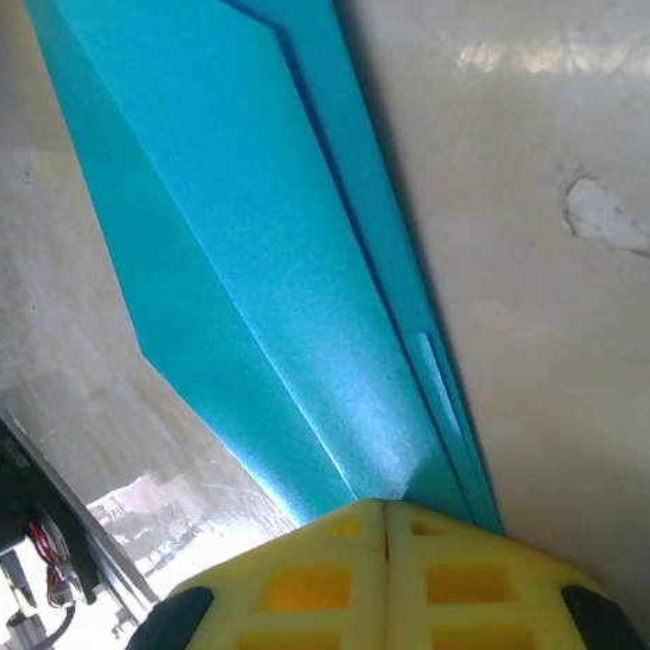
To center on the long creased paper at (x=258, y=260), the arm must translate left.
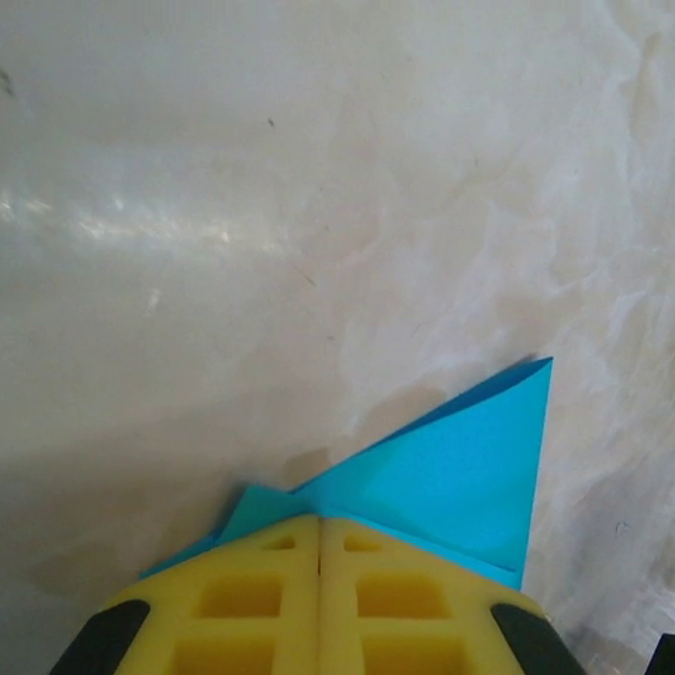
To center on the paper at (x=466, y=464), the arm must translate right.
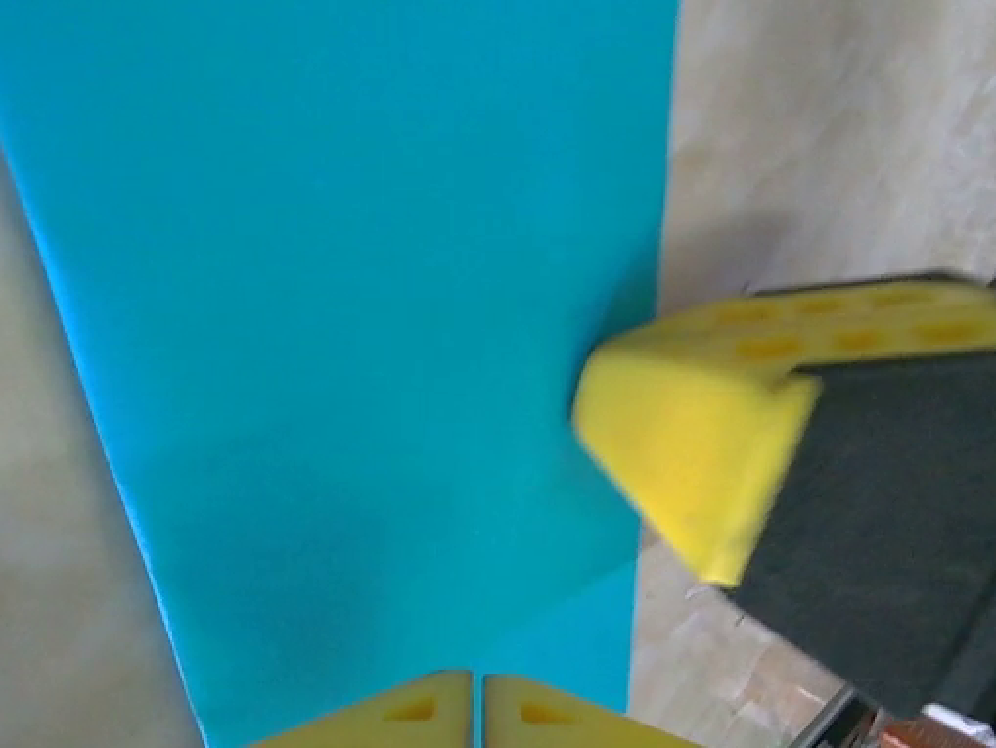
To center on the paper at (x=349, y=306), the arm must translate left.
